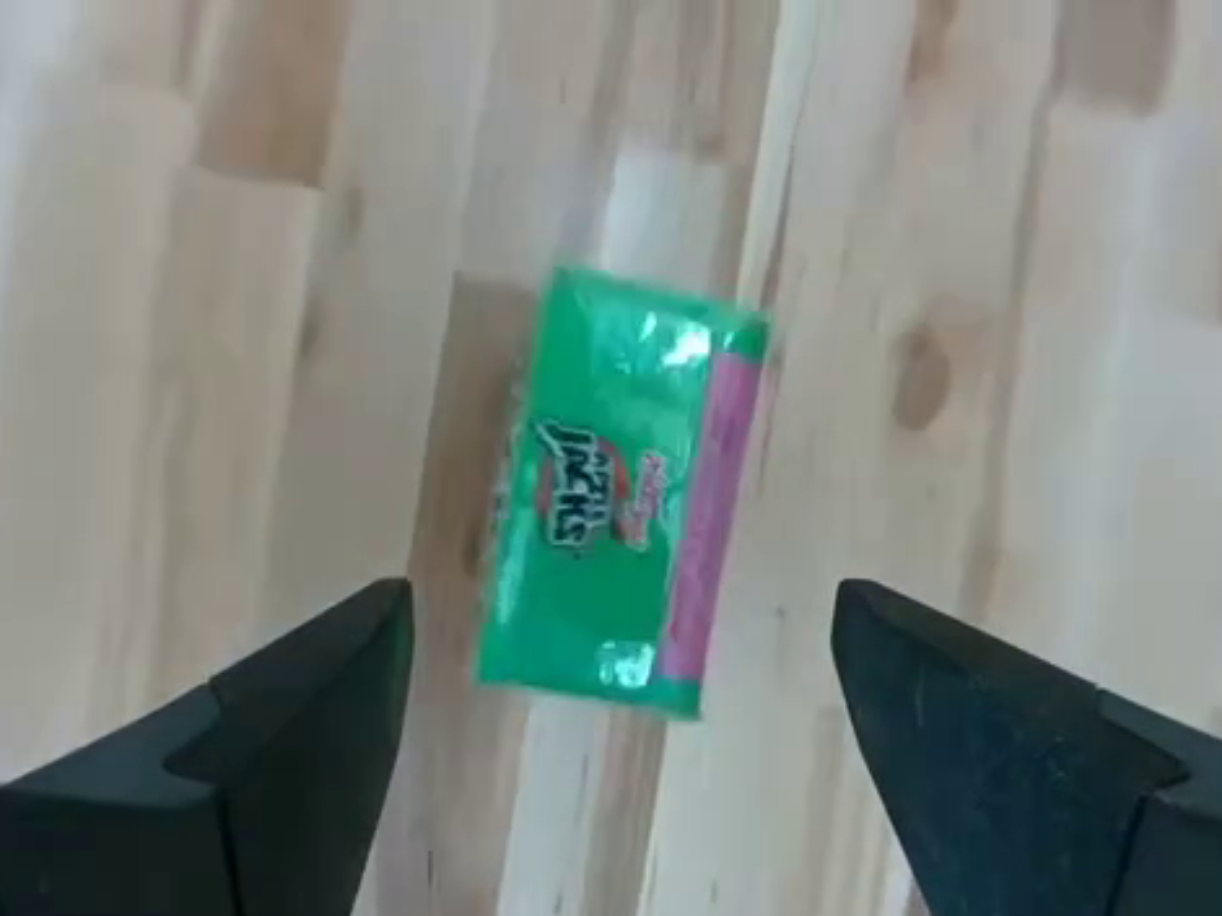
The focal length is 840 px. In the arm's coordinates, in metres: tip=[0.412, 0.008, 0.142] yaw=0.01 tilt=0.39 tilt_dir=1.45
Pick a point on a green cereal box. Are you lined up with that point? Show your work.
Green cereal box: pixel (631, 432)
Going straight down, the gripper lands at: (610, 595)
Offset right in the image ~ 0.004 m
Offset up in the image ~ 0.027 m
Image right, in the arm's axes = (cos(yaw), sin(yaw)) = (cos(0.01), sin(0.01)) = (1.000, 0.010)
Image up, in the arm's axes = (-sin(yaw), cos(yaw)) = (-0.010, 1.000)
Move = offset right * image right + offset up * image up = 0.004 * (1.000, 0.010) + 0.027 * (-0.010, 1.000) = (0.004, 0.027) m
Target = tip + move = (0.412, 0.008) + (0.004, 0.027) = (0.416, 0.035) m
Length of the move = sqrt(0.004**2 + 0.027**2) = 0.027 m
Lined up (within 0.02 m)? 0.027 >= 0.02, so no
